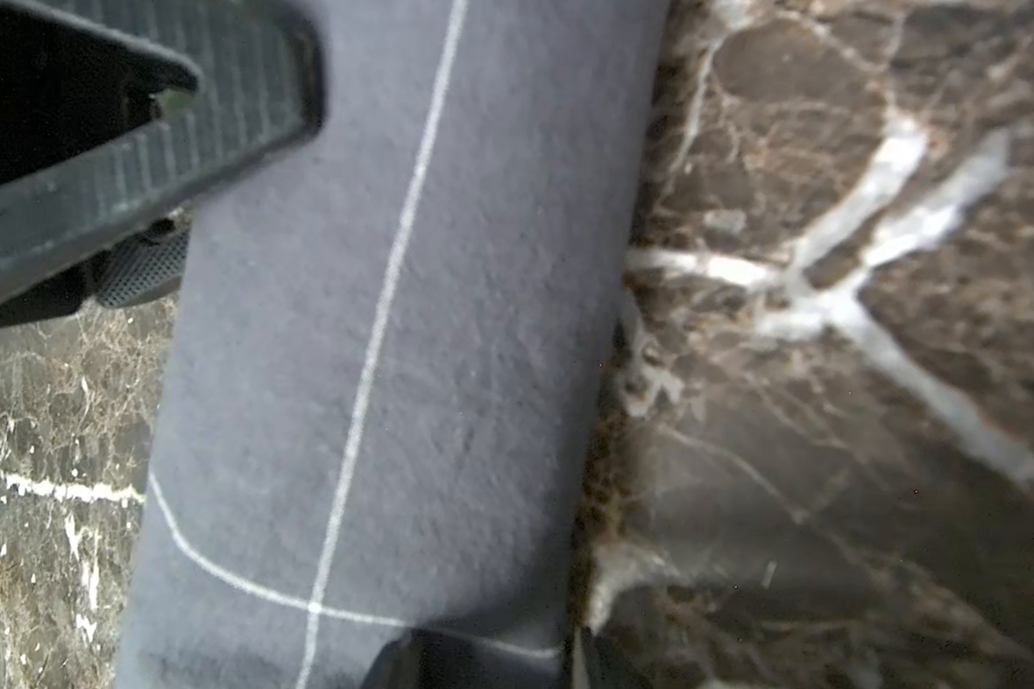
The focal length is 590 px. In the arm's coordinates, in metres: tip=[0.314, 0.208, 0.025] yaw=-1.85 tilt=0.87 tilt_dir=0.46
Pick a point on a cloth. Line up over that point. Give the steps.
Cloth: pixel (403, 276)
Spot straight below the gripper: (495, 657)
Offset right in the picture ~ 0.004 m
Offset up in the picture ~ 0.053 m
Picture right, in the arm's axes = (cos(yaw), sin(yaw)) = (cos(-1.85), sin(-1.85)) = (-0.276, -0.961)
Picture up, in the arm's axes = (-sin(yaw), cos(yaw)) = (0.961, -0.276)
Move = offset right * picture right + offset up * picture up = 0.004 * (-0.276, -0.961) + 0.053 * (0.961, -0.276) = (0.050, -0.018) m
Target = tip + move = (0.314, 0.208) + (0.050, -0.018) = (0.364, 0.190) m
Distance to move = sqrt(0.050**2 + (-0.018)**2) = 0.053 m
Lined up already (within 0.02 m)? 0.053 >= 0.02, so no
